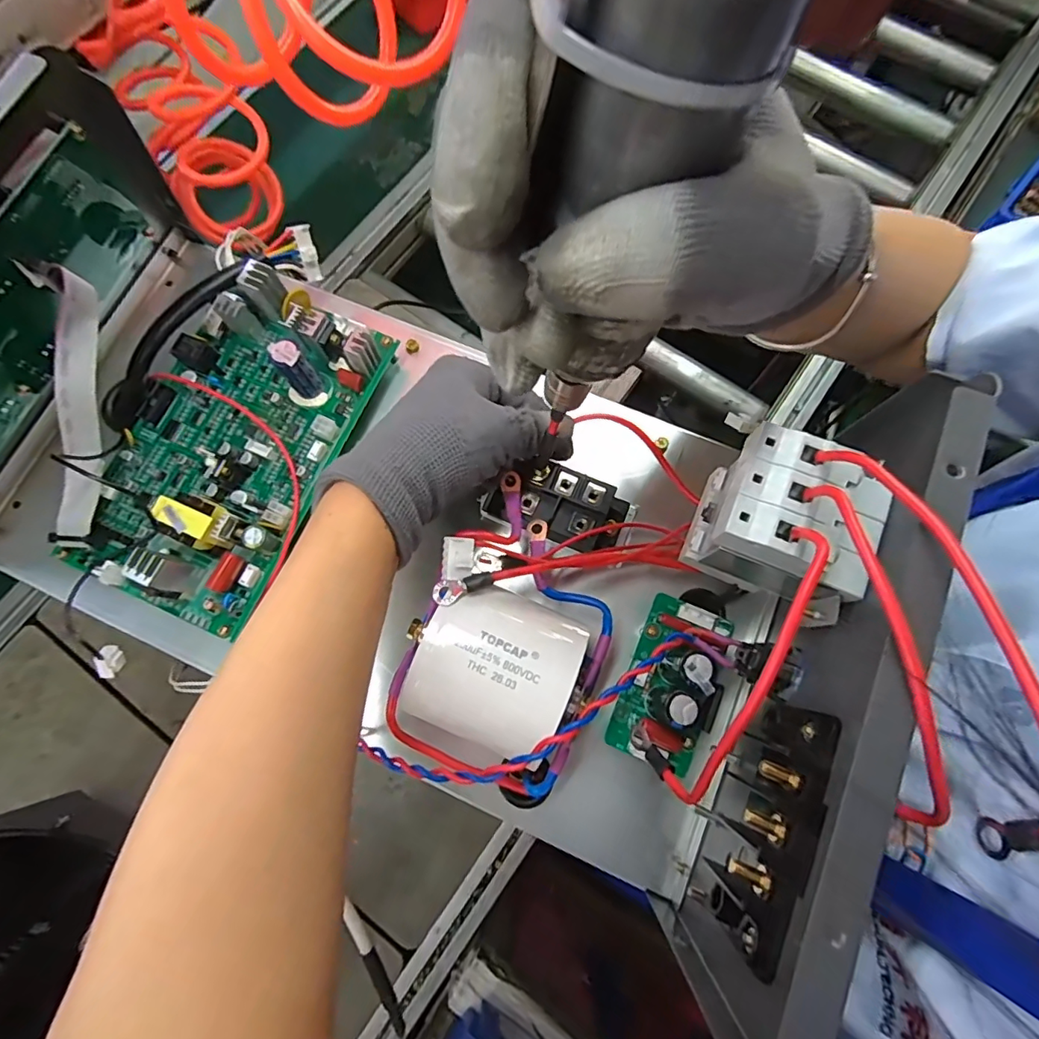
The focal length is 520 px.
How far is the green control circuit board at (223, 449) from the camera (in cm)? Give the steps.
Edge pixels: (269, 269), (82, 581)
Physical size ~ 21.5 cm
Size in pixels = sqrt((269 - 82)**2 + (581 - 269)**2) = 364 px
Depth = focal length * physical size / size in pixels = 520 * 21.5 / 364 = 30.7 cm
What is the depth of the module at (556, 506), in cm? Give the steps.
Edge pixels: (479, 499), (620, 533)
Physical size ~ 8.6 cm
Size in pixels = sqrt((620 - 479)**2 + (533 - 499)**2) = 145 px
Depth = focal length * physical size / size in pixels = 520 * 8.6 / 145 = 30.8 cm
